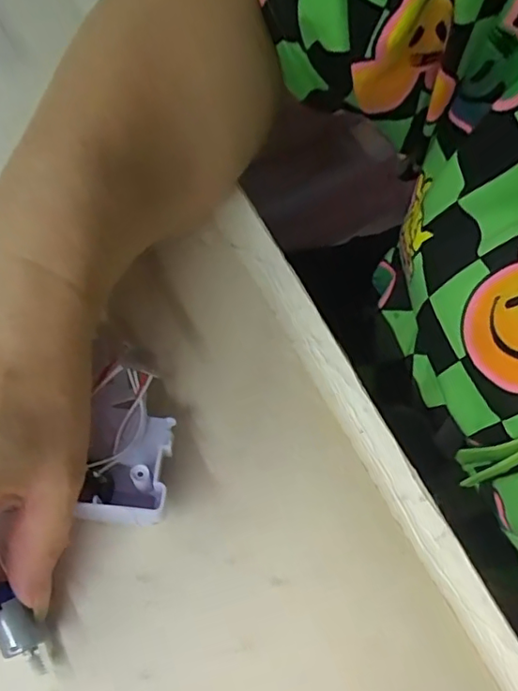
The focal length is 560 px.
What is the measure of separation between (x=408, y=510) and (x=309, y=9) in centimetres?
21.7

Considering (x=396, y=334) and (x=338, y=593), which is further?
(x=396, y=334)

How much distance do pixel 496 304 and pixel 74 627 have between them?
0.221 metres

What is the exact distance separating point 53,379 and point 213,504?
3.49 inches

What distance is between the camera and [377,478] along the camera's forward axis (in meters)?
0.241

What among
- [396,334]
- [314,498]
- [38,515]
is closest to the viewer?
[38,515]

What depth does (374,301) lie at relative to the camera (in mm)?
371

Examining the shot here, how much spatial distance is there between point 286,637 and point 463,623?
2.91 inches

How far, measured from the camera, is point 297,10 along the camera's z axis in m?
0.275

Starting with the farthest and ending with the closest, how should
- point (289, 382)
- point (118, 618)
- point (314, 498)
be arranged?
point (289, 382)
point (314, 498)
point (118, 618)

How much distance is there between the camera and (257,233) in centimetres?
29.3

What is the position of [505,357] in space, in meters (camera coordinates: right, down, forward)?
(0.103, 0.010, 0.246)

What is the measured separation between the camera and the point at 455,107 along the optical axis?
28.7cm

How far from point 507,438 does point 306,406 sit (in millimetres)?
91

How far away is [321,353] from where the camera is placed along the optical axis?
26.7cm

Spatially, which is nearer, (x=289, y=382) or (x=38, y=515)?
(x=38, y=515)

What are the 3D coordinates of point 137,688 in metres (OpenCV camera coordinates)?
(-0.048, 0.136, 0.192)

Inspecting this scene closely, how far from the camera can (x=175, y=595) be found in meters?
0.211

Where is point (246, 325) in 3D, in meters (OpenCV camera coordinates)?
(-0.007, -0.005, 0.275)

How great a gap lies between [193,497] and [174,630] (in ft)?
0.182

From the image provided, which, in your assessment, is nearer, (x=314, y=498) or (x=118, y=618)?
(x=118, y=618)

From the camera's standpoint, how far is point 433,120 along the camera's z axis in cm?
30.1

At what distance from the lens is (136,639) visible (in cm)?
20.2
